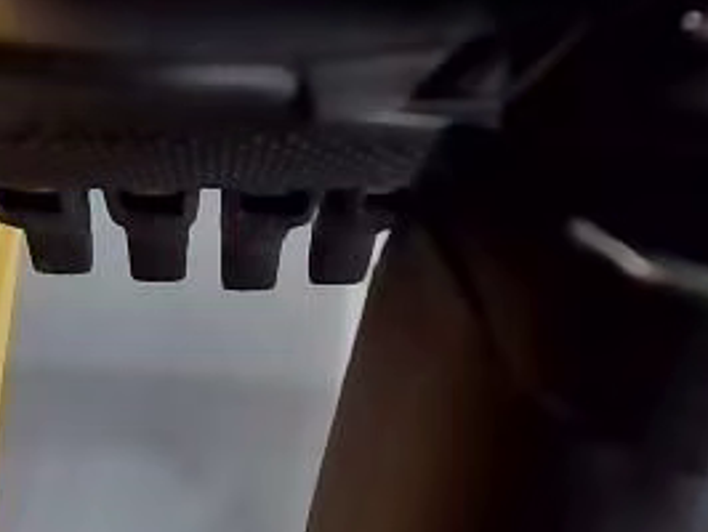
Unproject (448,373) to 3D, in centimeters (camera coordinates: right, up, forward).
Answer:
(0.6, -0.7, 5.4)

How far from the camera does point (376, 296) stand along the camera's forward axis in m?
0.07

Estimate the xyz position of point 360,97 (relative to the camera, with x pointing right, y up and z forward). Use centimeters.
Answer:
(0.0, 1.1, 5.4)

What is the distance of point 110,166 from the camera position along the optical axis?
2.69 inches

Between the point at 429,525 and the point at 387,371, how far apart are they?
1.3 centimetres

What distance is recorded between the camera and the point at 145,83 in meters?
0.05

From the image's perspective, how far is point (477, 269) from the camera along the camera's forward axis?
5.3 cm

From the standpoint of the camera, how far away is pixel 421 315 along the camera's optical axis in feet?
0.19

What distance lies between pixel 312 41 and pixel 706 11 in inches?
0.89

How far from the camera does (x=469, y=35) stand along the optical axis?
51 mm

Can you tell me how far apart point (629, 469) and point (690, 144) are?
23 millimetres

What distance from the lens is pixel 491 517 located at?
5.0cm

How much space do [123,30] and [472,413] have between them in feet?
0.10

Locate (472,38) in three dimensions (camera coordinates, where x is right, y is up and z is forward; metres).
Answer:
(0.006, 0.013, 0.051)

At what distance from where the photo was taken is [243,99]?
0.174 feet

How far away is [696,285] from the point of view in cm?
4.5
